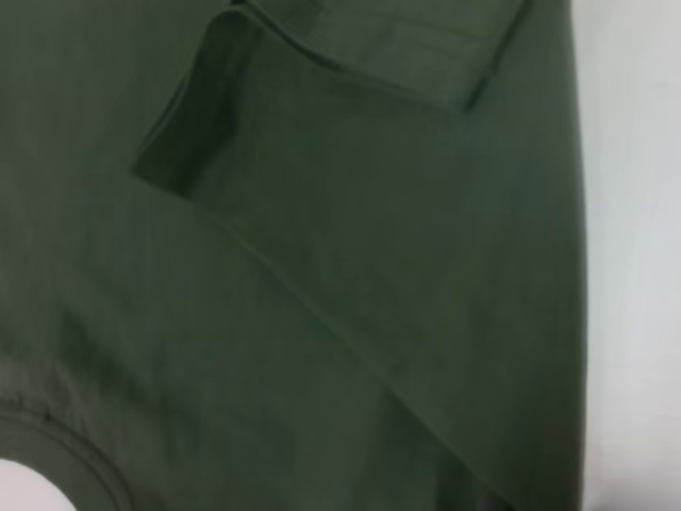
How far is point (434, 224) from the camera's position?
20.9cm

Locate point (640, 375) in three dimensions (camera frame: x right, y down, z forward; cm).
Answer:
(8.1, 3.3, 18.0)

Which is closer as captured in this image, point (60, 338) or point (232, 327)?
point (232, 327)

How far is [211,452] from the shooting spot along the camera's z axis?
0.25 meters

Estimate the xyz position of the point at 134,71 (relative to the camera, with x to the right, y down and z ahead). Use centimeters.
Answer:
(-9.4, -8.2, 28.9)

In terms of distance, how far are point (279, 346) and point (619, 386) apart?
0.383 ft

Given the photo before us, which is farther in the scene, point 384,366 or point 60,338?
point 60,338

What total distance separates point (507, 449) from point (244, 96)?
161 millimetres

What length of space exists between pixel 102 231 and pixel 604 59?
0.22m

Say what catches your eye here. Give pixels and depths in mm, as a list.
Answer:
- folded sleeve [352, 160]: 226 mm
- collar [65, 458]: 291 mm

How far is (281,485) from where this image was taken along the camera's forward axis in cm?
23.5

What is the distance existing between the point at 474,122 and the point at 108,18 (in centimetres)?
19.1

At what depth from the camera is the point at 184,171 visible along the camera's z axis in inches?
10.45

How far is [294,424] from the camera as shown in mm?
234

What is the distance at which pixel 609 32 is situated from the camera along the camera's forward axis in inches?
7.49

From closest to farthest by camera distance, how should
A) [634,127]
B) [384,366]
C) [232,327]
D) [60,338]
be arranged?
[634,127]
[384,366]
[232,327]
[60,338]

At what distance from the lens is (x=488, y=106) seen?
20.2 cm

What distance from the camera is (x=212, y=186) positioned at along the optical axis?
0.26 m
